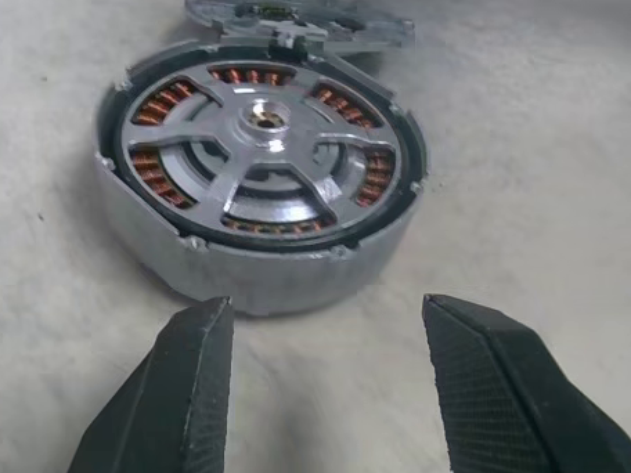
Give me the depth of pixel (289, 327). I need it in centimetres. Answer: 12.7
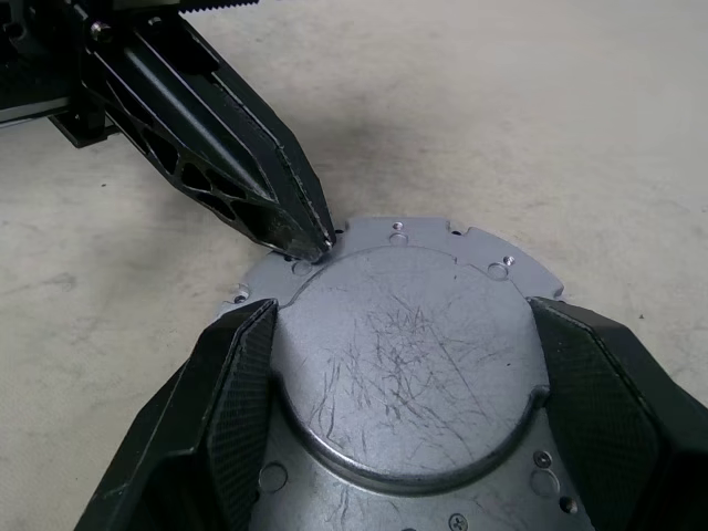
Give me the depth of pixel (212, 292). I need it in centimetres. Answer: 13.5
